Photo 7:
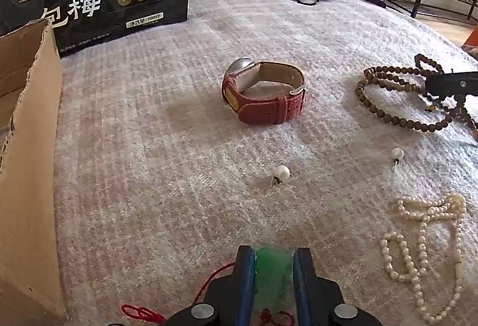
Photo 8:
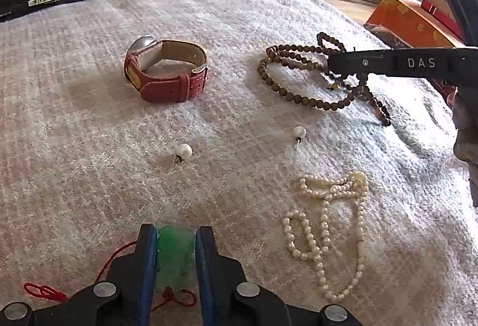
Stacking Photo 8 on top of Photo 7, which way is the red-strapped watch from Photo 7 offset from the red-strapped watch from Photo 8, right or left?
Right.
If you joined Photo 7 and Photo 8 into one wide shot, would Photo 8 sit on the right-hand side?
Yes.
